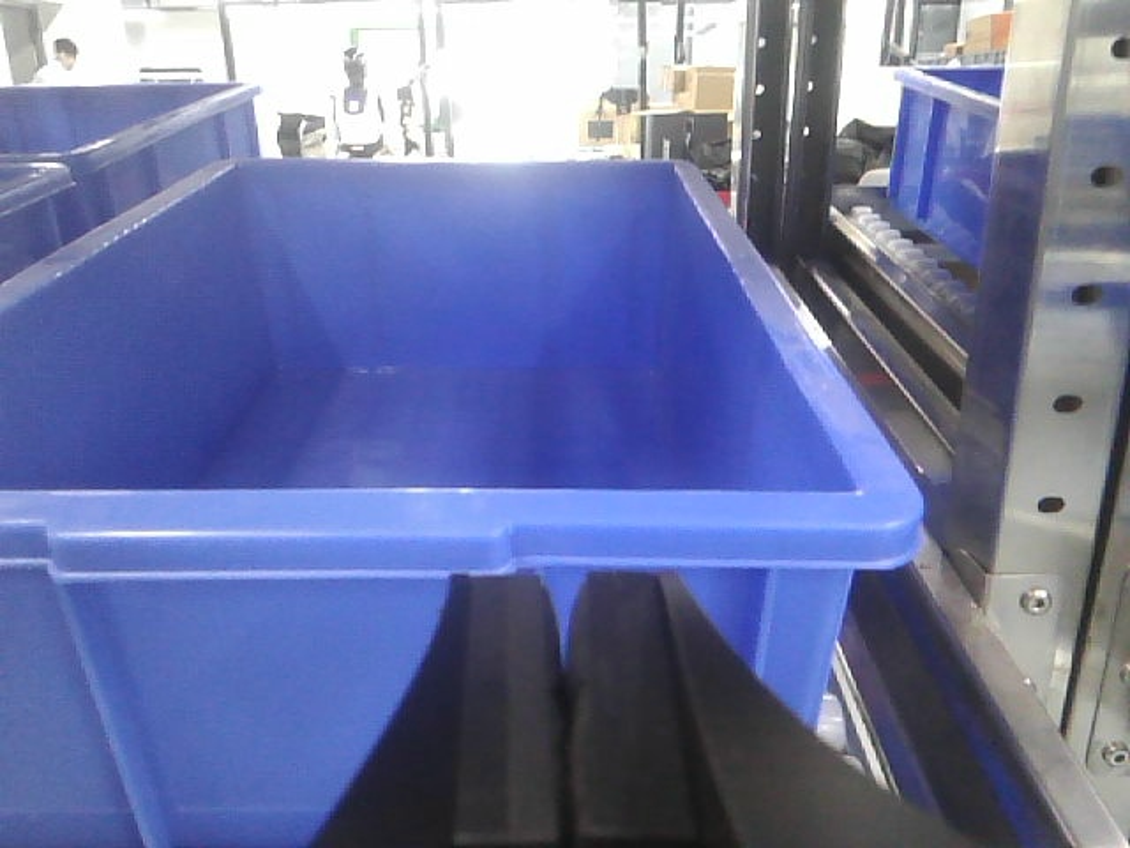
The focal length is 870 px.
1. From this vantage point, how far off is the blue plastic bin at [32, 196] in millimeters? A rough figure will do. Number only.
594
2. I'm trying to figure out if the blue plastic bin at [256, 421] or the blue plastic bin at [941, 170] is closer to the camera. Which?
blue plastic bin at [256, 421]
